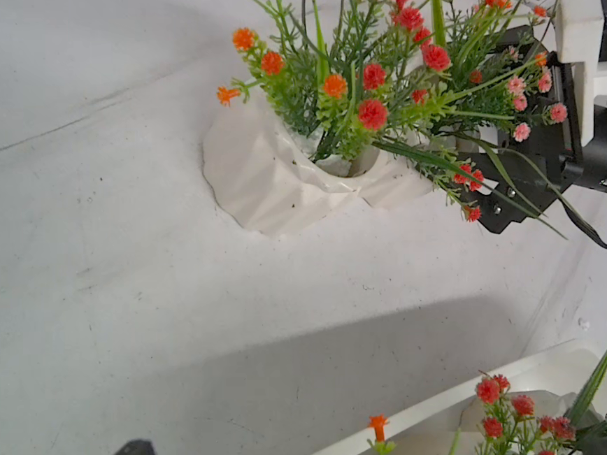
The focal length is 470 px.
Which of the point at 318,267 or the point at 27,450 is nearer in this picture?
the point at 27,450

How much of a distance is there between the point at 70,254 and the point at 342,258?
0.170 meters

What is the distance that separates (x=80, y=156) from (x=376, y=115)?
168 mm

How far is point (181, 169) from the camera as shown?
287mm

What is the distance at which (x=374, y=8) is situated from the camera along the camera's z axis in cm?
19.4

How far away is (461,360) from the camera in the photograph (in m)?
0.380

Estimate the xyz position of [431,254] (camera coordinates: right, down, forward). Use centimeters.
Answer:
(11.1, 2.1, 39.4)

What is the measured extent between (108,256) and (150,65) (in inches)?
4.51

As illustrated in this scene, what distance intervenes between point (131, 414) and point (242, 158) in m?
0.128

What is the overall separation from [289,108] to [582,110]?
18.0cm

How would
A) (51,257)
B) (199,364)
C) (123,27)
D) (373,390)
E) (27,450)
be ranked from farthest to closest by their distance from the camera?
(373,390)
(123,27)
(199,364)
(51,257)
(27,450)

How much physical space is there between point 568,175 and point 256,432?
0.229m

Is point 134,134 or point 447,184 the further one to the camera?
point 447,184

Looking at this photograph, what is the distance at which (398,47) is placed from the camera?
181 mm

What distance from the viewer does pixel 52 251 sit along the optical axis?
0.238m

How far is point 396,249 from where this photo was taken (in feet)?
1.221

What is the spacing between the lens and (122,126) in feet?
0.898

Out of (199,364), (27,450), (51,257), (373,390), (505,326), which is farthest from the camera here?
(505,326)

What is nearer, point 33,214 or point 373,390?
point 33,214

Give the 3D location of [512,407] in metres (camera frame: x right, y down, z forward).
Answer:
(0.097, 0.076, 0.211)

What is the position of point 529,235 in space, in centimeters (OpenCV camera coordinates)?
(25.4, 0.7, 50.0)

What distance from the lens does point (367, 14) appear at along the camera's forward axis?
0.199m

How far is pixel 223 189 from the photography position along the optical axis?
0.280 m
